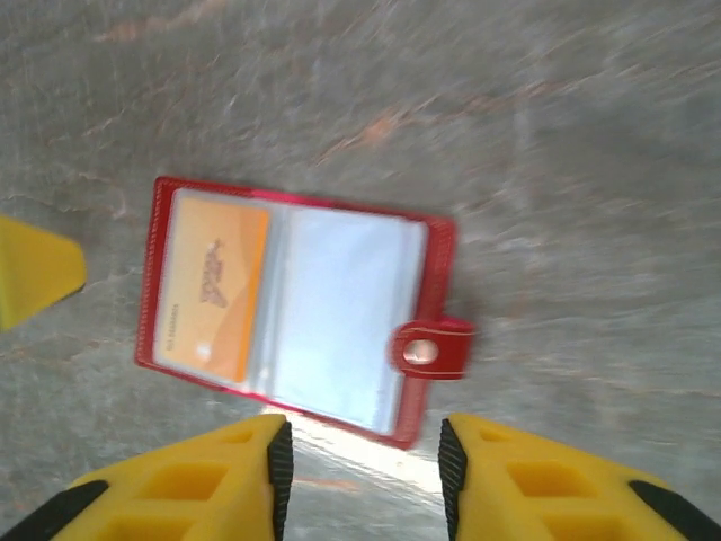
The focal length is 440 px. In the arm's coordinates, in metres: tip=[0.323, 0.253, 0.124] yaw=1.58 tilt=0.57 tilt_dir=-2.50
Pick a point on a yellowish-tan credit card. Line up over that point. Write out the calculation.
Yellowish-tan credit card: at (216, 242)
Spot straight below the gripper: (438, 360)
Offset right in the picture ≈ -0.115 m
Offset up in the picture ≈ 0.047 m
Picture right, in the arm's axes = (cos(yaw), sin(yaw)) = (cos(1.58), sin(1.58)) = (-0.009, 1.000)
Picture up, in the arm's axes = (-sin(yaw), cos(yaw)) = (-1.000, -0.009)
Move = offset right * picture right + offset up * picture up = -0.115 * (-0.009, 1.000) + 0.047 * (-1.000, -0.009) = (-0.046, -0.115) m
Goal = tip + move = (0.323, 0.253) + (-0.046, -0.115) = (0.277, 0.138) m
Distance to move = sqrt((-0.046)^2 + (-0.115)^2) = 0.124 m
Lined up to begin with (within 0.02 m)? 0.124 >= 0.02, so no
